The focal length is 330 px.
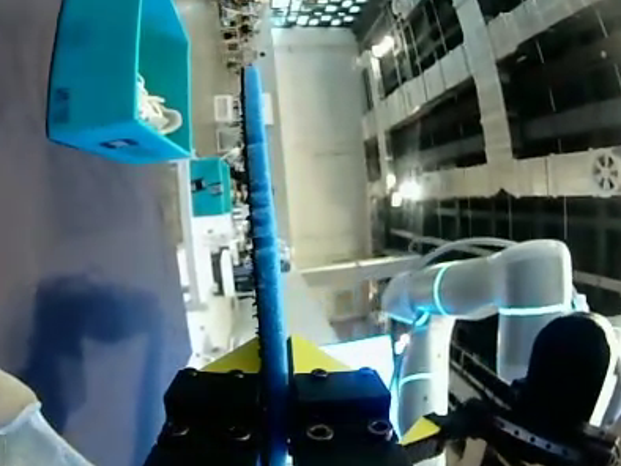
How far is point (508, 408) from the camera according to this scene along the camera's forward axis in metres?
0.191

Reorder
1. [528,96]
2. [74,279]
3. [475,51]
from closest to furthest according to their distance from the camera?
[74,279] < [528,96] < [475,51]

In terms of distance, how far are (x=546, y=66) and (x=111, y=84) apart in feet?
19.776

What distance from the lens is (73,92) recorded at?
325 millimetres

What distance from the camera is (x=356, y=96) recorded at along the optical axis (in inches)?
323.71

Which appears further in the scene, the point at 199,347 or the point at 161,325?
the point at 199,347

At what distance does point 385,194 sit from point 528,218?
13.203 feet

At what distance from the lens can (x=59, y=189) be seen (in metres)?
0.362

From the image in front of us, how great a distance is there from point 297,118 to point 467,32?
461.0 cm

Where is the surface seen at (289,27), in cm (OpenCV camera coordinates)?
(-48.2, -558.6, 784.6)

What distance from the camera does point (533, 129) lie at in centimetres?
451.9

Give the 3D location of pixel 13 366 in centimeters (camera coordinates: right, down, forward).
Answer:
(-30.7, 15.1, 22.6)

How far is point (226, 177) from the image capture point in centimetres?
167.3

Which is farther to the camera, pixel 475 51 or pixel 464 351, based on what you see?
pixel 464 351

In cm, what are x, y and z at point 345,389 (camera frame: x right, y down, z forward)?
(0.9, 3.7, 7.3)

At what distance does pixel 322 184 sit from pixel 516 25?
5739mm

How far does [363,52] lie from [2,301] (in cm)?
955.5

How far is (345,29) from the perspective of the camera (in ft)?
26.521

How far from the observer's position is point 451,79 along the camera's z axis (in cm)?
588.6

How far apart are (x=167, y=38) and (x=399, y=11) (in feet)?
28.247

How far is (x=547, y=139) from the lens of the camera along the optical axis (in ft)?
14.056

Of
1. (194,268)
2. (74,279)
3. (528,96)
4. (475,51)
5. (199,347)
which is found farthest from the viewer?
(475,51)

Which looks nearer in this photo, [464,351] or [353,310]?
[464,351]
